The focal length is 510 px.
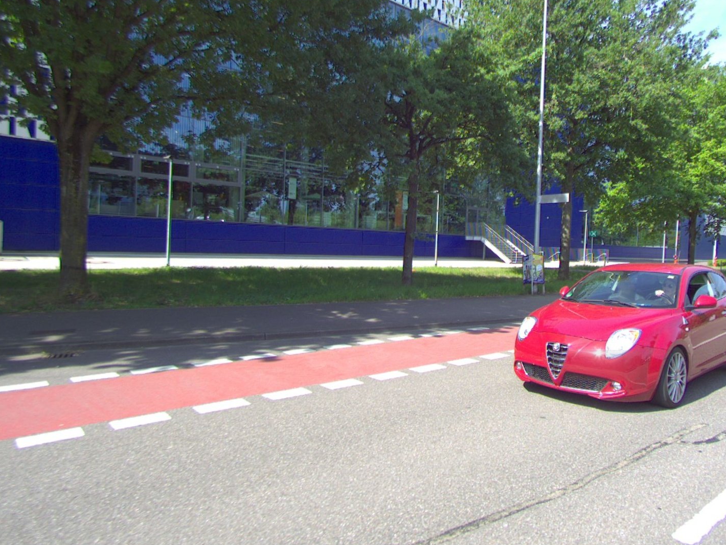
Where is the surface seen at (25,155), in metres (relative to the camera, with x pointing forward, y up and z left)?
(22.79, 4.90, 14.58)

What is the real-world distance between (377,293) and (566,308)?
807cm

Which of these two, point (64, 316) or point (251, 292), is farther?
point (251, 292)

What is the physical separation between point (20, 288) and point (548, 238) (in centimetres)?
4206

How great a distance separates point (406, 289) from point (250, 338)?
6177 millimetres

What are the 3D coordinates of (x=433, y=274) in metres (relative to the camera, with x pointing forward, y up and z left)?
(23.17, -0.07, -3.27)

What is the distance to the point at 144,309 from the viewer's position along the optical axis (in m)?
10.9

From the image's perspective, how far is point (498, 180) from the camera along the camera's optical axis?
56.4ft

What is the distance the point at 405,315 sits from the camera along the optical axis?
36.7 ft

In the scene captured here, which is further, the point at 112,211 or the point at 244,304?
the point at 112,211

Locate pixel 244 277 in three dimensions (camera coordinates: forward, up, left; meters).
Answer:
(17.52, -0.14, 4.01)

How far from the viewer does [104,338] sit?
8288mm

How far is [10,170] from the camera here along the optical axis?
22528 mm

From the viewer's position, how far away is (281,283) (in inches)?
660

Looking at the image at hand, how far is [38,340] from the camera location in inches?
312

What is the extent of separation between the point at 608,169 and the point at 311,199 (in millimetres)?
27277

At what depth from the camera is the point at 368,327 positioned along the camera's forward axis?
9.92 m

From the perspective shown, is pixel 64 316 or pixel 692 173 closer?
pixel 64 316

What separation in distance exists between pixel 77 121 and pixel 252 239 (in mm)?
17530

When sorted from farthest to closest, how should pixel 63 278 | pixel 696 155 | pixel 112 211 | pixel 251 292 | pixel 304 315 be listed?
1. pixel 696 155
2. pixel 112 211
3. pixel 251 292
4. pixel 63 278
5. pixel 304 315

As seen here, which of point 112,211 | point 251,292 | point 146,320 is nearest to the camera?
point 146,320

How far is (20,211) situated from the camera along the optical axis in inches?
899

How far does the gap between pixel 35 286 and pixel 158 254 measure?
479 inches
